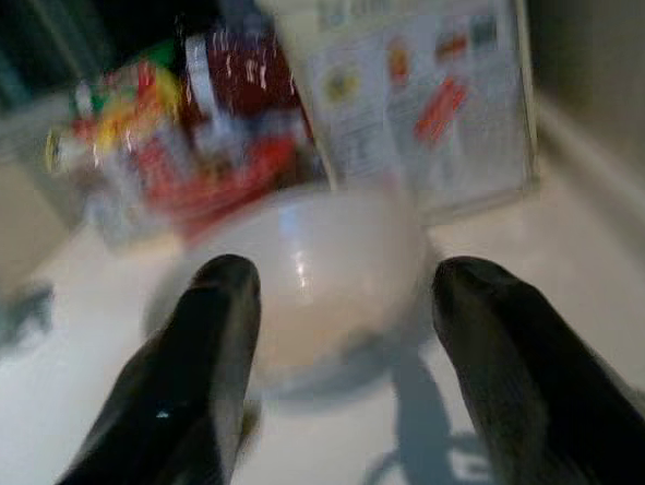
Please compute the straight-line distance between pixel (633, 208) and pixel (189, 42). Give it in cm.
Answer:
About 33.7 cm, straight-line.
Range to pixel (237, 401)? Give it in cm.
Answer:
The camera is 7.7 cm from pixel (237, 401).
Which is further off, pixel (392, 27) or pixel (189, 42)?
Answer:
My answer is pixel (189, 42).
Estimate how far from the lens pixel (633, 208) is. Give it in cm.
Answer:
The depth is 23.4 cm.
What's the distance from my viewpoint to pixel (132, 116)? Give it in cm.
Answer:
Maybe 41.4 cm.
Need the closer of pixel (524, 117) and pixel (413, 447) to the camera.
Answer:
Closer: pixel (413, 447)
